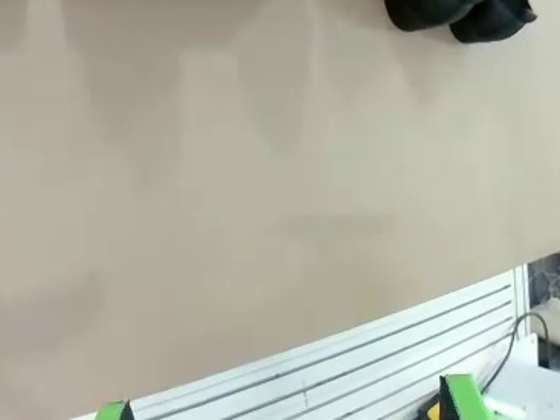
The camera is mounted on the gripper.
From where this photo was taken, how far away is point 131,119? 41.7 cm.
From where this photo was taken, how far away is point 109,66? 40.6 cm.
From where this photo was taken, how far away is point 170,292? 43.2 cm.
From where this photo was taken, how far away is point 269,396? 64.7 cm.
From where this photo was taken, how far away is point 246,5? 47.7 cm.
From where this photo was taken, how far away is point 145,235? 42.2 cm.
